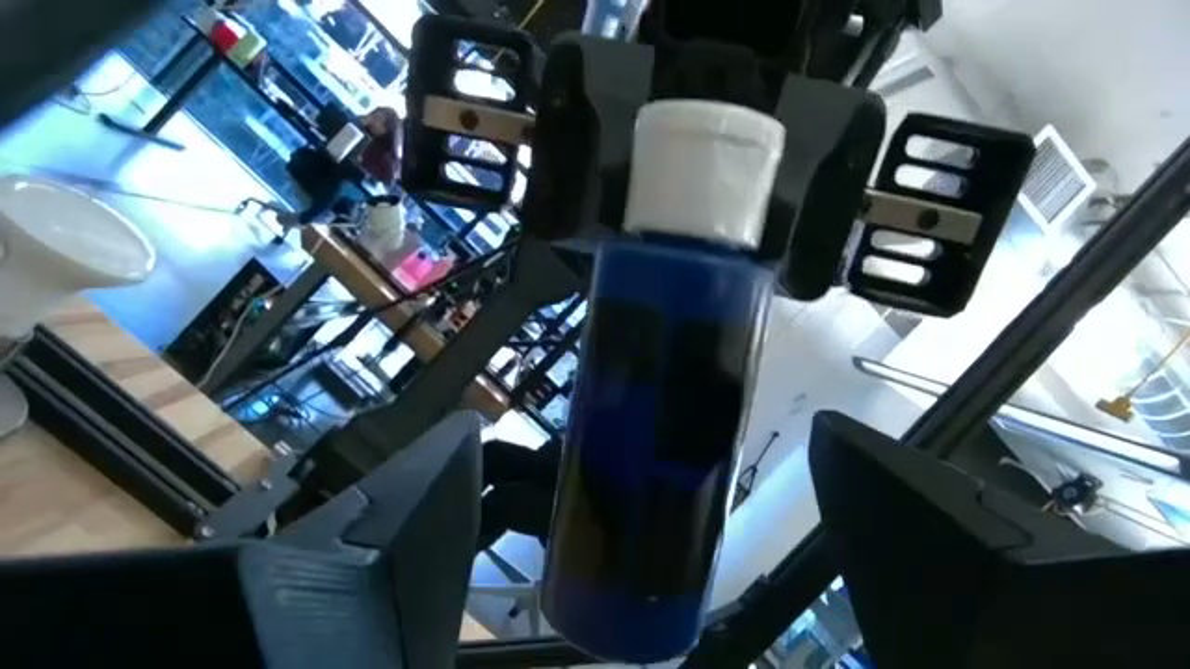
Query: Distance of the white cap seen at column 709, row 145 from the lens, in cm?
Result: 9.9 centimetres.
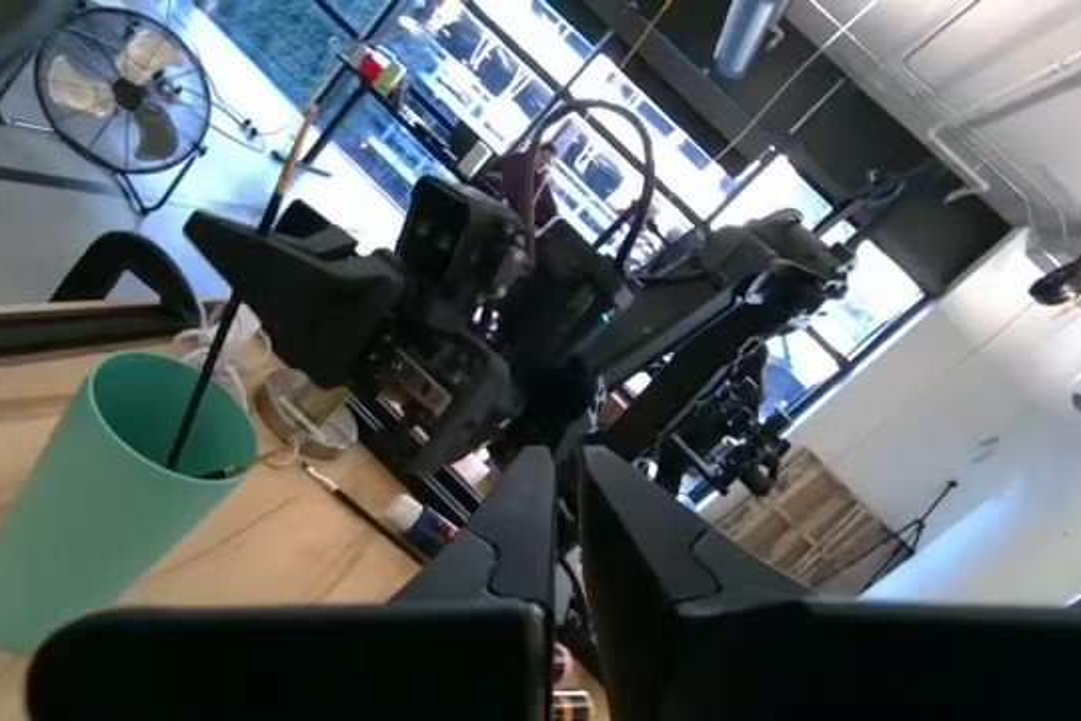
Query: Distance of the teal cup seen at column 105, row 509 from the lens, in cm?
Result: 25.2 centimetres.
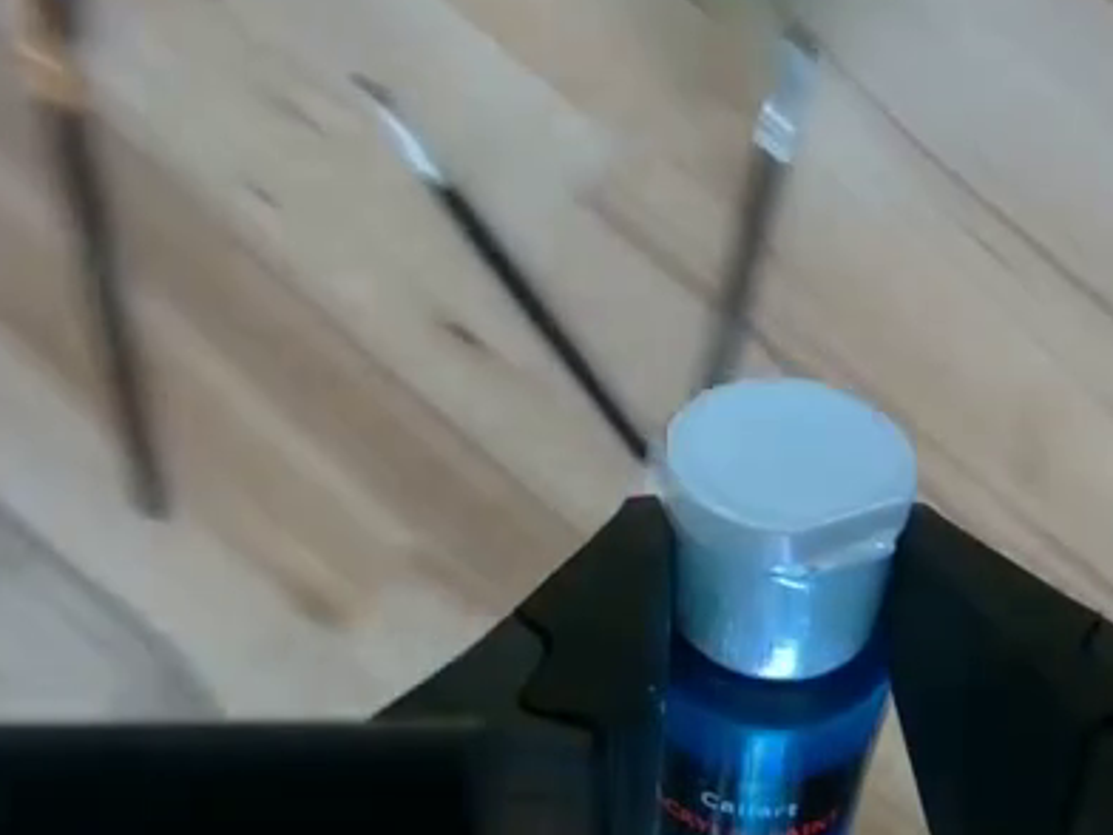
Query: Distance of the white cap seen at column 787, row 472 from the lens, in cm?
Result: 9.6 centimetres.
